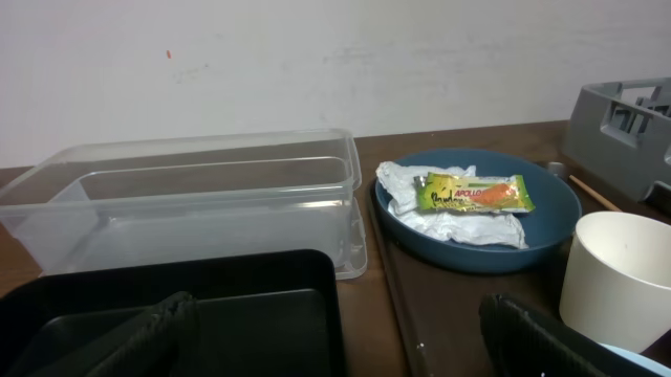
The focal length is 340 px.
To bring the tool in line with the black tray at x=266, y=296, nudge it left.
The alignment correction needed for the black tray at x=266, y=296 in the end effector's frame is 65 millimetres left and 153 millimetres down.
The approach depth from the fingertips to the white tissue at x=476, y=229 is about 235 millimetres.
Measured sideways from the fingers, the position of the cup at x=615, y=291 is 175 millimetres right.
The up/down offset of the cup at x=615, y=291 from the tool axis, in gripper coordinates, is 79 millimetres down.
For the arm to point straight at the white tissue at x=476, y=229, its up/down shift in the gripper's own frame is 126 millimetres down.
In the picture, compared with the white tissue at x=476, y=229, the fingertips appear lower.
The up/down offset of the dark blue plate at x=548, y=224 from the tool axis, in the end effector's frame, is 111 millimetres down.
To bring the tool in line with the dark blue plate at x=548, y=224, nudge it right.
